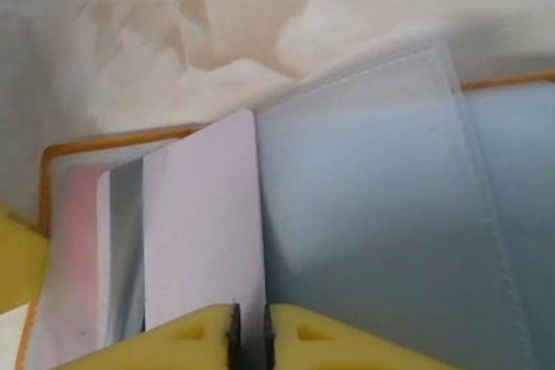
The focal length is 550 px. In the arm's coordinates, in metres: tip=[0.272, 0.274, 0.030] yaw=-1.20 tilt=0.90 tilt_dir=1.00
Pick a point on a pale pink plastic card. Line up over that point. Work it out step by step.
Pale pink plastic card: pixel (202, 232)
Going straight down, the gripper lands at: (261, 331)
Error right in the image ≈ -0.019 m
Error up in the image ≈ 0.018 m
Image right, in the arm's axes = (cos(yaw), sin(yaw)) = (cos(-1.20), sin(-1.20)) = (0.362, -0.932)
Image up, in the arm's axes = (-sin(yaw), cos(yaw)) = (0.932, 0.362)
Move = error right · image right + error up · image up = -0.019 · (0.362, -0.932) + 0.018 · (0.932, 0.362) = (0.010, 0.024) m
New position = tip + move = (0.272, 0.274) + (0.010, 0.024) = (0.282, 0.298) m
Distance to move = √(0.010² + 0.024²) = 0.026 m
Lined up already (within 0.02 m)? 0.026 ≥ 0.02, so no
